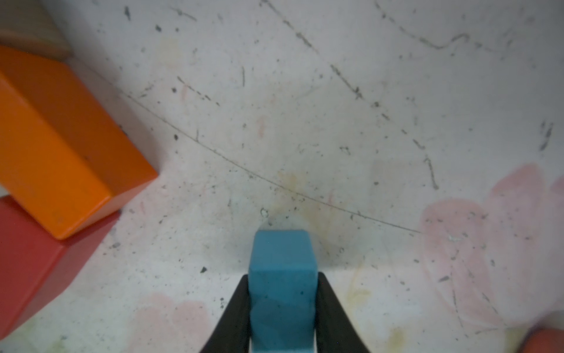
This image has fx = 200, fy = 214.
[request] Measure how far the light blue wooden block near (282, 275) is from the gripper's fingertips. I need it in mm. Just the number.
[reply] 21
